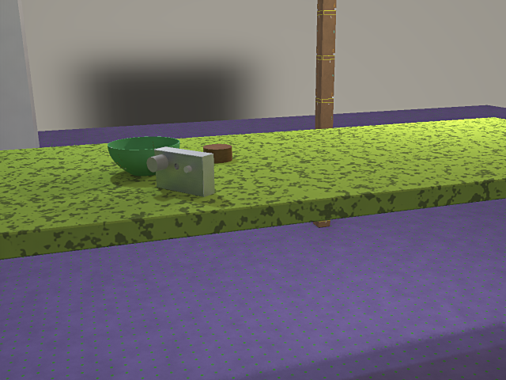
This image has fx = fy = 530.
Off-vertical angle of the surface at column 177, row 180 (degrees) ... 0
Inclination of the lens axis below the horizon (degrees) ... 16
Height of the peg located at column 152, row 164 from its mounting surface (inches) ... 0.8
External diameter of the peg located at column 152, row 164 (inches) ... 0.8
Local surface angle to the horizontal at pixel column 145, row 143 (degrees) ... 76
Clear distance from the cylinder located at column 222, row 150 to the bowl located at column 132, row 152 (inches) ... 2.3
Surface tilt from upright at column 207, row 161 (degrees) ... 0
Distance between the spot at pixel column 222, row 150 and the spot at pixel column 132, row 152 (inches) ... 6.6
